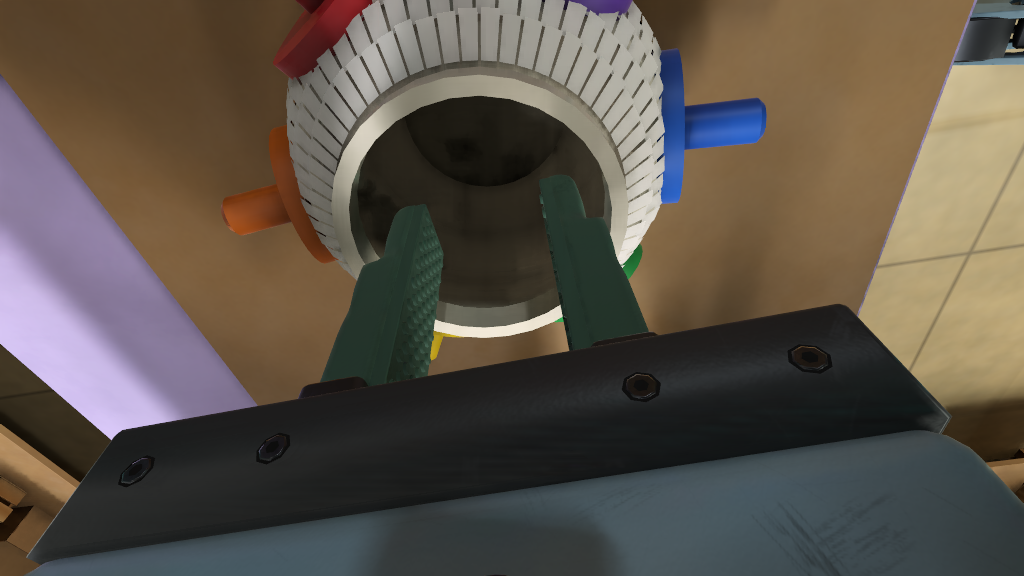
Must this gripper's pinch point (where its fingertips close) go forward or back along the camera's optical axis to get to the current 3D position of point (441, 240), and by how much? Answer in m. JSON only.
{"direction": "forward", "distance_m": 0.101}

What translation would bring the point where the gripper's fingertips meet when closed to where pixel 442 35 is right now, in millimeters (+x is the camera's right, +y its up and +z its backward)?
(-11, 45, 27)

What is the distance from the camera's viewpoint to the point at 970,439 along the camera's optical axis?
1.882 metres

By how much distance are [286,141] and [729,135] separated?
0.526 ft

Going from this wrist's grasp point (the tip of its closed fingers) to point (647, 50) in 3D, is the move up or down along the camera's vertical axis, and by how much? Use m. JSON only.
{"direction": "up", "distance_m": 0.054}

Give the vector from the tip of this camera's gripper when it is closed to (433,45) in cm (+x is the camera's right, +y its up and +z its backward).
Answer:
(-1.3, 4.2, 2.6)

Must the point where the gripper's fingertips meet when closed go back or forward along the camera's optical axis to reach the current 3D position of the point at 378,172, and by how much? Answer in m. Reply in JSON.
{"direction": "forward", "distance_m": 0.088}

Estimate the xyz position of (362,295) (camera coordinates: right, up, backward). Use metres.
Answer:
(-0.036, -0.002, -0.112)

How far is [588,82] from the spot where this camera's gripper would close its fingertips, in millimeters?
50

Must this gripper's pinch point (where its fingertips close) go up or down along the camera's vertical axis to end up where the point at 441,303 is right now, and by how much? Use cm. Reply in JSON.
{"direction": "down", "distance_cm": 2.8}

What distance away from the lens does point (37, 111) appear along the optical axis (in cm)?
23.9

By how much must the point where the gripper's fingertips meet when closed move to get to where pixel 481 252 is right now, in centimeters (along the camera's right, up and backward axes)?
(-0.9, -0.3, -10.2)

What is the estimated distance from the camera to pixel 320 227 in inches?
6.37

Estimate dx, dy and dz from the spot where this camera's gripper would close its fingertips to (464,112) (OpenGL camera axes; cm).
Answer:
(-1.7, 6.8, -9.1)

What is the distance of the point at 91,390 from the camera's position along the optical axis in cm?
37.7

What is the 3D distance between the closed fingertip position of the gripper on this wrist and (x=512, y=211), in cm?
11.5

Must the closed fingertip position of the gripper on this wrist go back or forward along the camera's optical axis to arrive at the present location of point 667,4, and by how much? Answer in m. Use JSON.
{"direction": "forward", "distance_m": 0.070}

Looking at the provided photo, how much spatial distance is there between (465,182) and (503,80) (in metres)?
0.149

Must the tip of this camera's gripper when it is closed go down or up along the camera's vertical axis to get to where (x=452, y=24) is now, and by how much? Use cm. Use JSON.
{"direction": "up", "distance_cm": 4.7}

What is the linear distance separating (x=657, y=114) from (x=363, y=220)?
139mm
